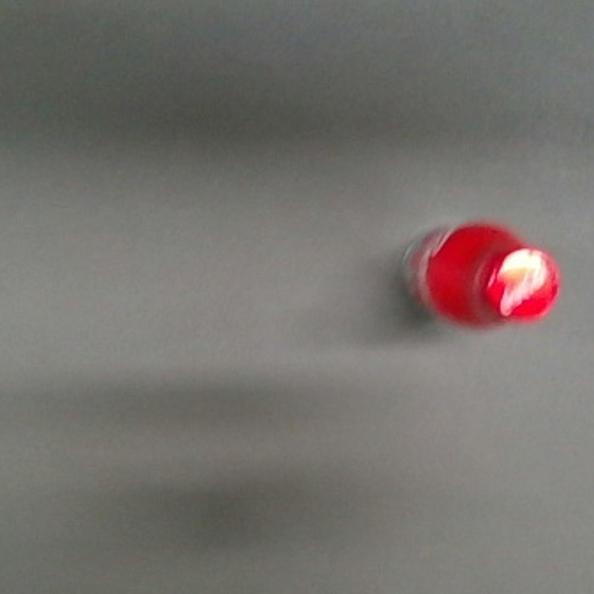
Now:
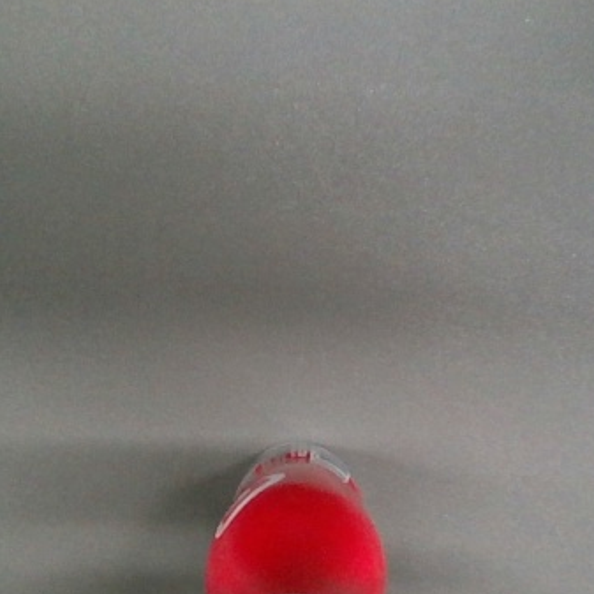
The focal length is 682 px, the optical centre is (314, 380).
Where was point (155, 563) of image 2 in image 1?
[343, 318]
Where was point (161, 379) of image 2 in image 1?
[345, 188]
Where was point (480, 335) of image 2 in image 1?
[571, 151]
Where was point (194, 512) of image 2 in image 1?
[369, 282]
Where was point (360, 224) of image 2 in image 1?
[486, 70]
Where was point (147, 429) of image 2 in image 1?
[335, 224]
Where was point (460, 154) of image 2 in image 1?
[561, 12]
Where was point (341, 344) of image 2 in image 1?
[471, 160]
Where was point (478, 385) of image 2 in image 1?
[569, 187]
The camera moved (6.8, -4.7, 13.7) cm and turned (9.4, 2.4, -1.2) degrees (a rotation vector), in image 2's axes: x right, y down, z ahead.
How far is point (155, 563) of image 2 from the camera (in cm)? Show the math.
Match in image 1: (343, 318)
Lens distortion: small
With the camera's turn undone = (343, 318) rotated by (-9.4, -2.4, 1.2) degrees = (314, 430)
Disparity in x = 314 − 155 = 159 px
Pixels from centre = 314 − 314 = 0 px
Depth = (focal length × move right − pixels from centre × move ahead) ÷ disparity = (682 × 6.8 − 0 × 13.7) ÷ 159 = (4637.6 − 0) ÷ 159 = 4637.6 ÷ 159 = 29.2 cm
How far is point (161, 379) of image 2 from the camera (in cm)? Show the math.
Match in image 1: (345, 188)
Lens distortion: small
With the camera's turn undone = (345, 188) rotated by (-9.4, -2.4, 1.2) degrees = (319, 305)
Disparity in x = 319 − 161 = 158 px
Pixels from centre = 319 − 314 = 5 px
Depth = (focal length × move right − pixels from centre × move ahead) ÷ disparity = (682 × 6.8 − 5 × 13.7) ÷ 158 = (4637.6 − 68.5) ÷ 158 = 4569.1 ÷ 158 = 28.9 cm
